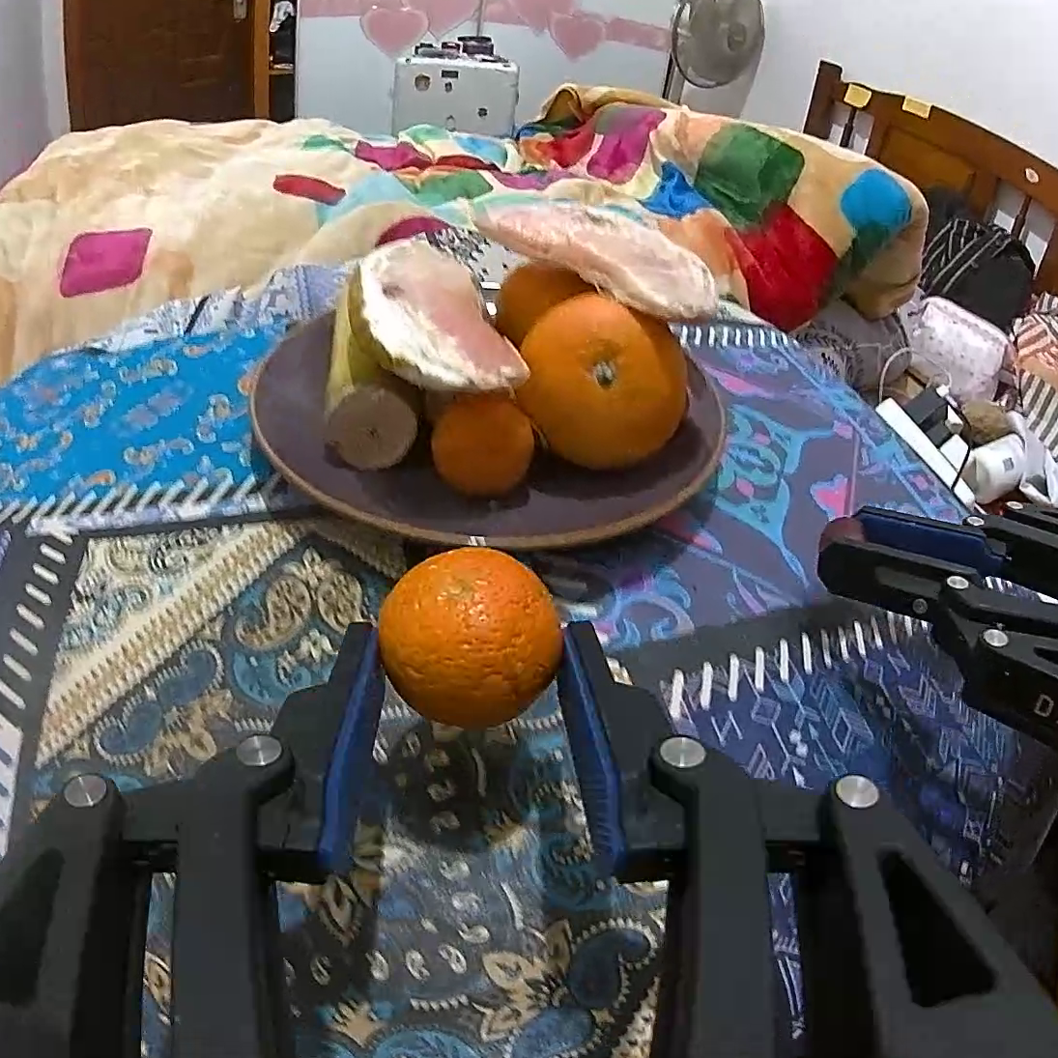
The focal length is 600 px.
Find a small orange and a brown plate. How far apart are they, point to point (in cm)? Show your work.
Small orange: at (469, 622), depth ≈ 10.4 cm
Brown plate: at (565, 504), depth ≈ 20.0 cm
Offset in the image plane ≈ 3.7 cm
Depth offset = 20.0 − 10.4 = 9.6 cm
Total distance = √(offset in the image plane² + depth offset²) = √(3.7² + 9.6²) = 10.3 cm
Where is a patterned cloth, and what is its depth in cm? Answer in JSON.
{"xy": [125, 220], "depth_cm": 47.3}
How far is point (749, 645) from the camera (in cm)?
16.9
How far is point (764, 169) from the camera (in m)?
0.60
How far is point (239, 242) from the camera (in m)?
0.47
